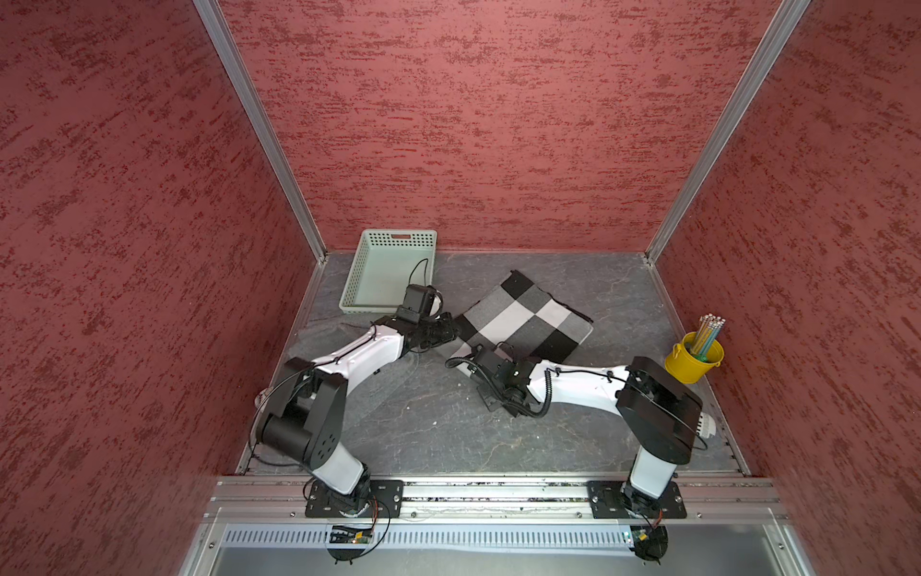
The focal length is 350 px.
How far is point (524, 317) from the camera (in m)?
1.049
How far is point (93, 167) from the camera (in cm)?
51.4
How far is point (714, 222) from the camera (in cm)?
96.9
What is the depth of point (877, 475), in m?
0.578
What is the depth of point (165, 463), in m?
0.641
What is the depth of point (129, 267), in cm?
57.3
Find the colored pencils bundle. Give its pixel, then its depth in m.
(709, 326), 0.848 m
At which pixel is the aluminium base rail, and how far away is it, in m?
(229, 499), 0.768 m
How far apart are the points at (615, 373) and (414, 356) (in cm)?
55.9
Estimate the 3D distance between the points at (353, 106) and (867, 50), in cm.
101.5
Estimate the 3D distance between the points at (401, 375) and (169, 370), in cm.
47.3
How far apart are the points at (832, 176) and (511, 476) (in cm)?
88.4
